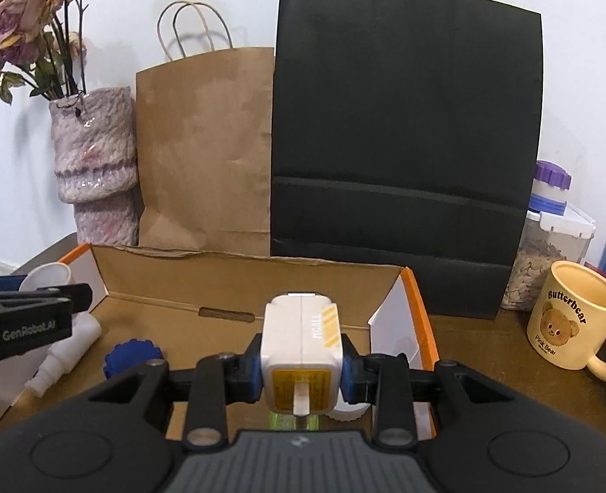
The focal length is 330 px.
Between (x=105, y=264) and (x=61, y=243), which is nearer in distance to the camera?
(x=105, y=264)

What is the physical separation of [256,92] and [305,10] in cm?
11.3

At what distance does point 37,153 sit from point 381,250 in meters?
0.696

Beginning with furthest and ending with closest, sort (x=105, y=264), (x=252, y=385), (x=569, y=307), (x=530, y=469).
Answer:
(x=105, y=264), (x=569, y=307), (x=252, y=385), (x=530, y=469)

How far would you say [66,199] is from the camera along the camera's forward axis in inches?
13.98

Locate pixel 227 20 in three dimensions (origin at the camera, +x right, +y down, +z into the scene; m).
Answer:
(-0.098, -0.298, 0.346)

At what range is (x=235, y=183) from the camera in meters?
0.361

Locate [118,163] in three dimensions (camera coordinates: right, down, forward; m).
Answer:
(-0.244, -0.113, 0.375)

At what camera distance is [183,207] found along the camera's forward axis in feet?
1.279

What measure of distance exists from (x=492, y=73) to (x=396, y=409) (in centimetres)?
28.7

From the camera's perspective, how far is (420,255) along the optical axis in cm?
30.5

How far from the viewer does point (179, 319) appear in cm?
30.2

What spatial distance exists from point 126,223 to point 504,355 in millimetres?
500

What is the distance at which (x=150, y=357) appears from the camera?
0.760ft

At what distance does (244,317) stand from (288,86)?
8.74 inches

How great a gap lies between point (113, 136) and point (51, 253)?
24.8cm

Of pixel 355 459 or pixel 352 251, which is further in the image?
pixel 352 251

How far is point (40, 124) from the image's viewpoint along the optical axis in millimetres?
467

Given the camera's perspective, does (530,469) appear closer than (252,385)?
Yes

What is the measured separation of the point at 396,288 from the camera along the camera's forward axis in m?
0.264

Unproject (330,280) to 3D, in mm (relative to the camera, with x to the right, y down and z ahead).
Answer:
(24, 30, 281)

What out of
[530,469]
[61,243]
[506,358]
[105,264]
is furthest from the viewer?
[61,243]

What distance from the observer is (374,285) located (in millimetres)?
277
